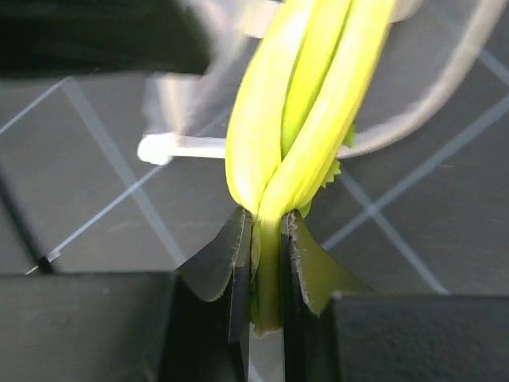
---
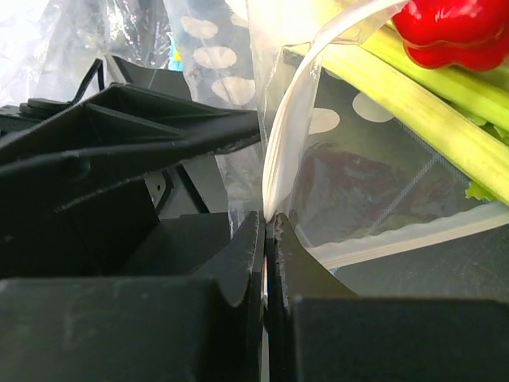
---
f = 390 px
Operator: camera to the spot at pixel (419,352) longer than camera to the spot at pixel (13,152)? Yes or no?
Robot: No.
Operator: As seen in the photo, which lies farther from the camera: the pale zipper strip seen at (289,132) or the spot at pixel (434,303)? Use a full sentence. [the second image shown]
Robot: Measured from the camera, the farther of the pale zipper strip seen at (289,132) and the spot at pixel (434,303) is the pale zipper strip seen at (289,132).
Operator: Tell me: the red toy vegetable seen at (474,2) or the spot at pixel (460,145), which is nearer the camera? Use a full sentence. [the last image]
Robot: The nearer to the camera, of the red toy vegetable seen at (474,2) and the spot at pixel (460,145), is the red toy vegetable seen at (474,2).
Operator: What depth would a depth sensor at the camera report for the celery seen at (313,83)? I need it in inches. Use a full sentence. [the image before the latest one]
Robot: The celery seen at (313,83) has a depth from the camera of 5.5 inches.
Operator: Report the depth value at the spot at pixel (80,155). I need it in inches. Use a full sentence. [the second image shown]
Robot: The distance from the camera to the spot at pixel (80,155) comes out to 5.3 inches.
